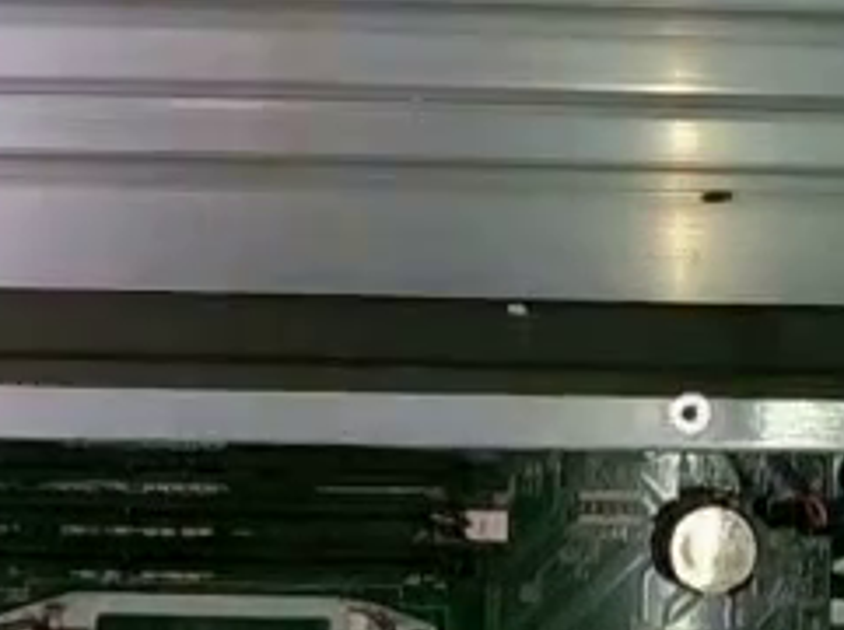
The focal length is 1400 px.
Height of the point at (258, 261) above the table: 0 millimetres.
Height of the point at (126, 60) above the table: 0 millimetres.
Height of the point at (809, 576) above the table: 23 millimetres.
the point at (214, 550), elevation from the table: 25 millimetres.
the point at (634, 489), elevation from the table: 24 millimetres.
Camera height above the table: 344 millimetres.
